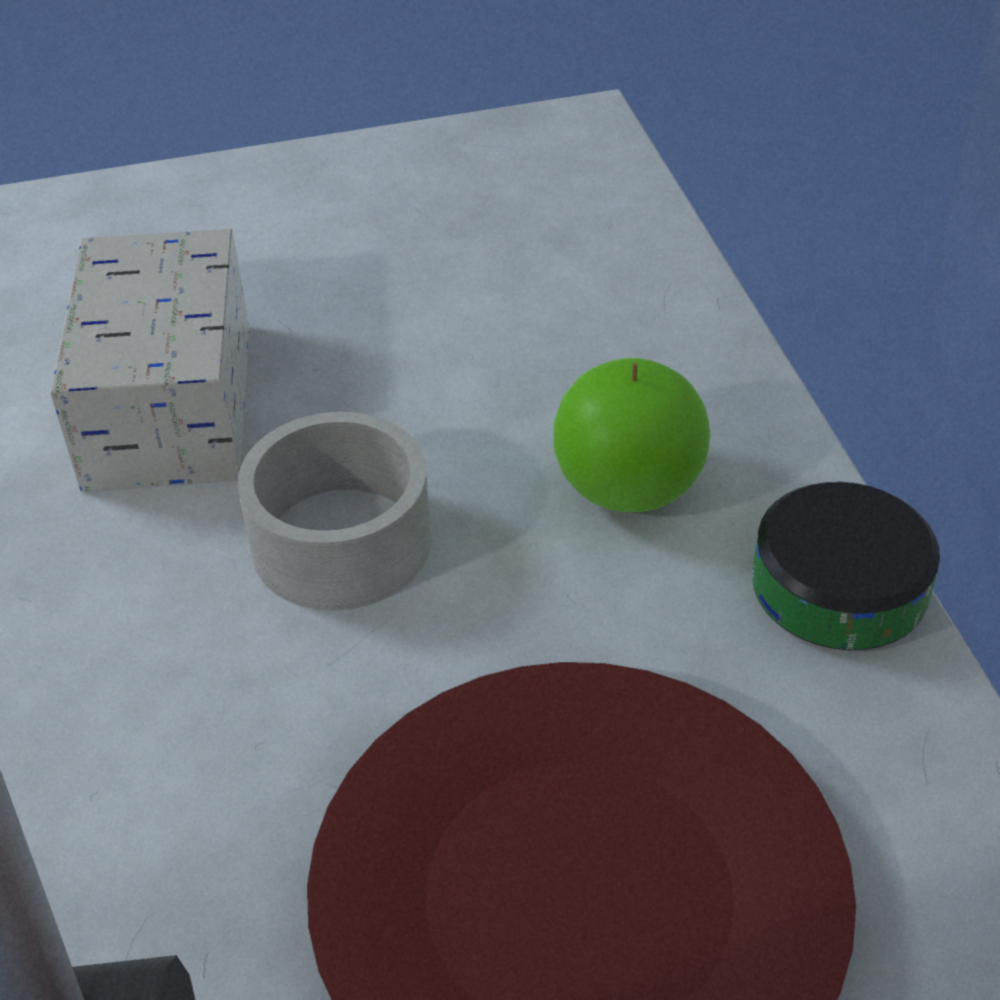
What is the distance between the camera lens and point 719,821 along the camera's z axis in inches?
24.97

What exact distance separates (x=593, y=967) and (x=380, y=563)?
0.22 metres

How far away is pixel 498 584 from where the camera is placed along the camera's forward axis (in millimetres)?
740

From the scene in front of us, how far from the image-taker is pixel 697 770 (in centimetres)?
64.9

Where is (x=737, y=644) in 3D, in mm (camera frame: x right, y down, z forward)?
(112, 68, 710)

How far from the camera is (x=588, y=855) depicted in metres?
0.63

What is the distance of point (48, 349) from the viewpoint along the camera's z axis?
2.880 feet

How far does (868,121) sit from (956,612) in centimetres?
157.8

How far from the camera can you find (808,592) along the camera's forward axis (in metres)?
0.69

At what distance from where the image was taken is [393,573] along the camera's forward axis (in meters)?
0.73

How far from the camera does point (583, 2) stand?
3073 mm

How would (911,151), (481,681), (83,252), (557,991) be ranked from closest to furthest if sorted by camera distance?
1. (557,991)
2. (481,681)
3. (83,252)
4. (911,151)

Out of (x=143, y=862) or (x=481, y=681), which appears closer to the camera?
(x=143, y=862)

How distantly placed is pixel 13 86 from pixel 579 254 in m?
2.27

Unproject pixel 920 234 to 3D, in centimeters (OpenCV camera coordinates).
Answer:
(69.2, -43.7, 247.5)

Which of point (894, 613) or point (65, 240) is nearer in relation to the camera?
point (894, 613)

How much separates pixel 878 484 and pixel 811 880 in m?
1.52
